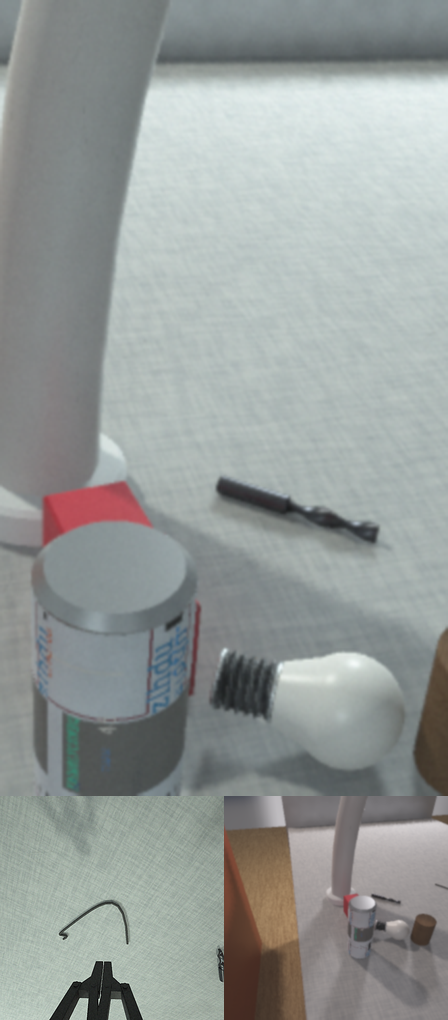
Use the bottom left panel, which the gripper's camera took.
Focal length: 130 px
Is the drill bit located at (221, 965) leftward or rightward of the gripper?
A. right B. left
A
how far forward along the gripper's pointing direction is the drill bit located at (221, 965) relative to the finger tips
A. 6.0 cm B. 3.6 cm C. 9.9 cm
C
